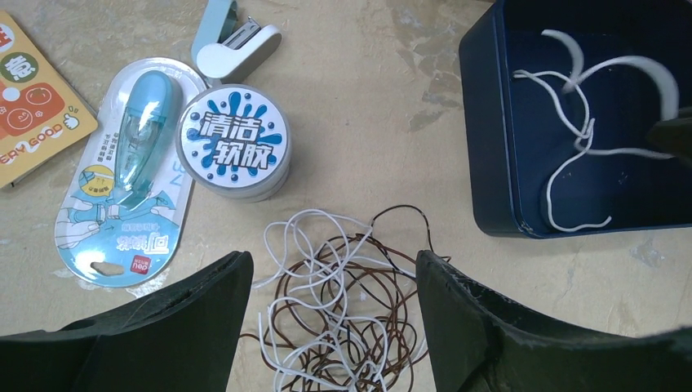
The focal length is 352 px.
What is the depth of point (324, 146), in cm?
27.8
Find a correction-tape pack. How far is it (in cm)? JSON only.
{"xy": [123, 181], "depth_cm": 23.4}
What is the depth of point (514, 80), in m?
0.31
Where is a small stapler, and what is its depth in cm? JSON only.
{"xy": [232, 41], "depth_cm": 25.2}
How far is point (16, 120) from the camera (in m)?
0.23
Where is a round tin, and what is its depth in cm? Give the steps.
Pixel: (232, 138)
Endpoints: (178, 130), (290, 151)
Apparent span = √((290 - 178)² + (151 - 130)²) = 114 px
Real span ≈ 6.2 cm
Depth = focal length × real span / apparent span = 352 × 6.2 / 114 = 19.1 cm
